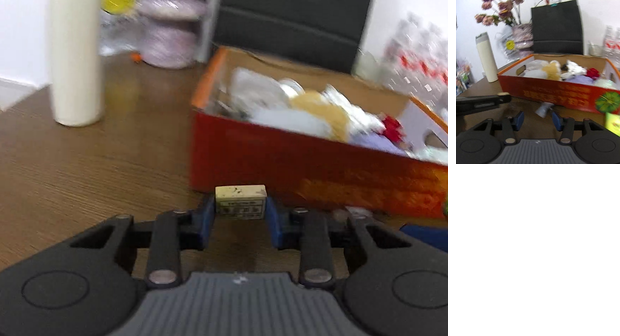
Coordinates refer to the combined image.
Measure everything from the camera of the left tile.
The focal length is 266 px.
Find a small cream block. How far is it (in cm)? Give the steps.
Position in the image: (241, 201)
Endpoints: (240, 185), (240, 219)
Apparent span = 219 - 185 = 34 px
Real span: about 1.9 cm
Distance = focal length * real span / apparent span = 266 * 1.9 / 34 = 14.9 cm
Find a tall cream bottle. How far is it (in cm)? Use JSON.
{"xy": [76, 39], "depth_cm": 20.8}
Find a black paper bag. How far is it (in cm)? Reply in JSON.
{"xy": [298, 0], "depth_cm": 38.6}
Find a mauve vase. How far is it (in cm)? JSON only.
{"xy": [175, 10], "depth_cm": 39.9}
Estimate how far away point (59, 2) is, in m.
0.181
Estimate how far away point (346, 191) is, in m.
0.201
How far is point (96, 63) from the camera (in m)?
0.241
